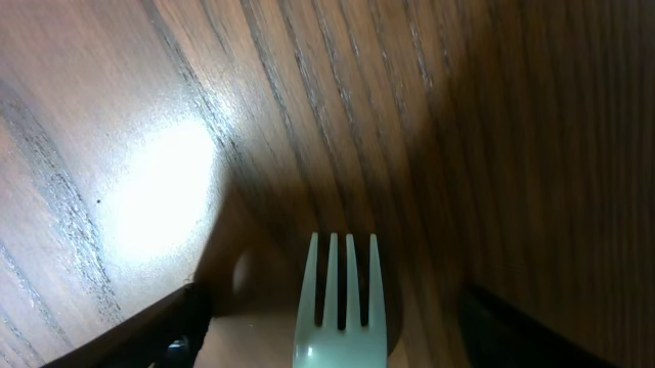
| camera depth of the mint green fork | 0.087 meters |
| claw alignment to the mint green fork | right by 0.001 meters / down by 0.005 meters |
